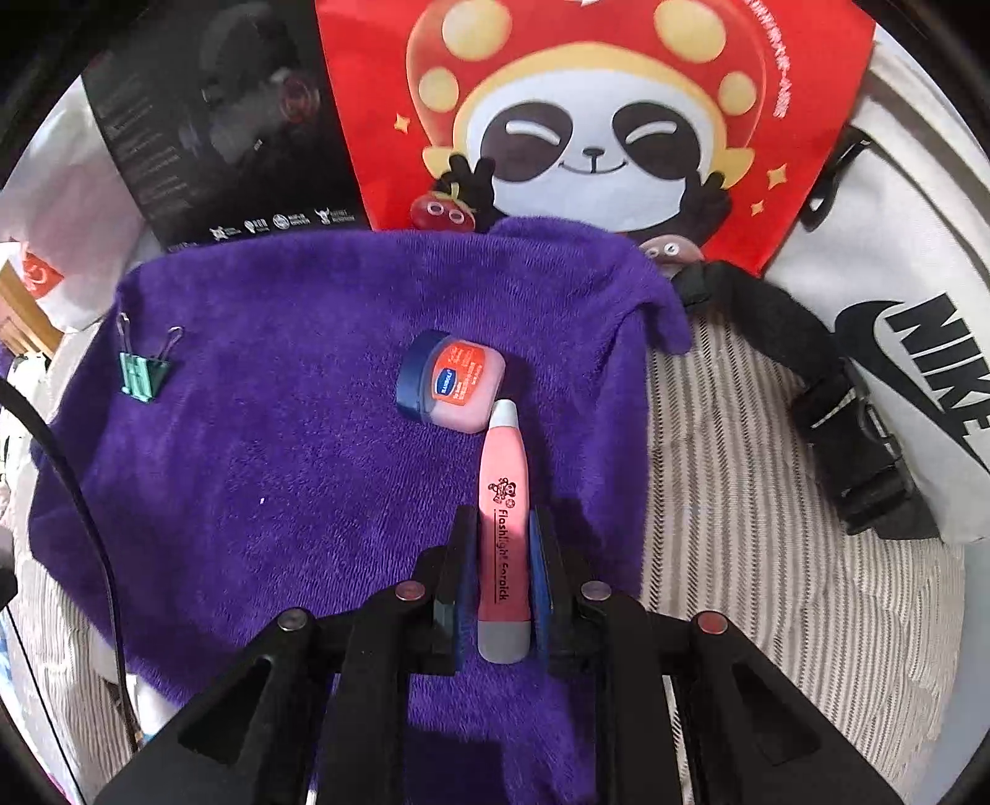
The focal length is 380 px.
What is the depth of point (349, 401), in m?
0.150
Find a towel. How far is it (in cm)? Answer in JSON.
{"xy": [273, 482], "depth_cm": 13.5}
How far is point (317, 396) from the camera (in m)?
0.151
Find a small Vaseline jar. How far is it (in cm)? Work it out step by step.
Pixel: (448, 381)
Opposite edges: (401, 366), (495, 397)
Size in pixels = √((495 − 401)² + (397 − 366)²) = 99 px
Actual size ≈ 3.6 cm
Distance = focal length × actual size ÷ size in pixels = 380 × 3.6 ÷ 99 = 13.8 cm
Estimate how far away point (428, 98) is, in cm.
11.3
